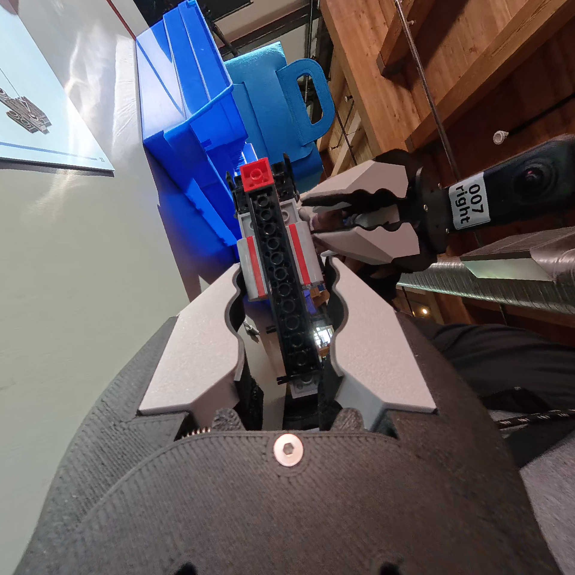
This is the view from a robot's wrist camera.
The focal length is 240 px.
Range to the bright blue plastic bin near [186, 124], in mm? 216
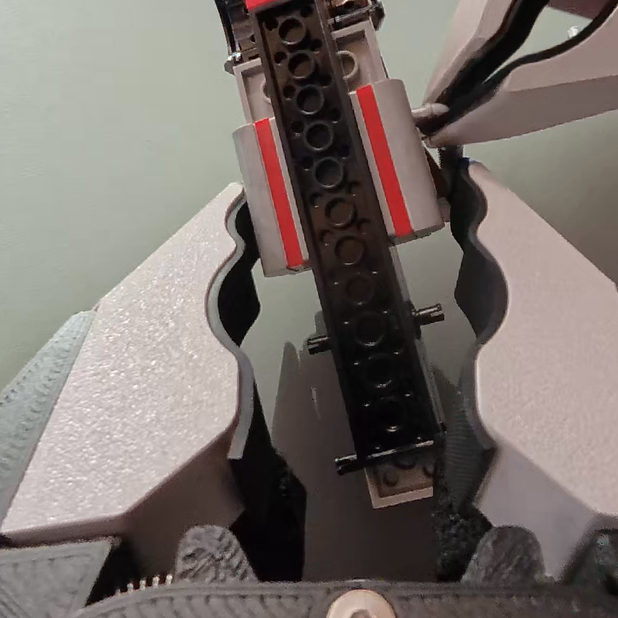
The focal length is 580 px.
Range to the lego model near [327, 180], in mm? 116
